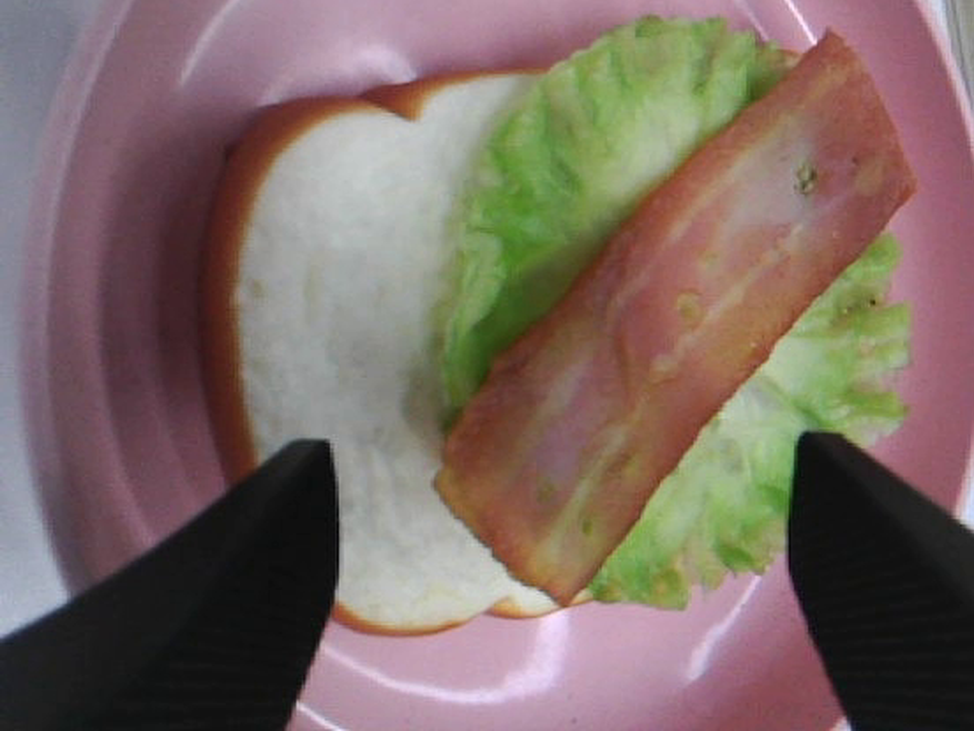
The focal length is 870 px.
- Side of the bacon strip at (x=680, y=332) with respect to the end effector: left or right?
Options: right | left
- right
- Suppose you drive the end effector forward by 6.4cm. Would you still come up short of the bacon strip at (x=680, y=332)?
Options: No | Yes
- No
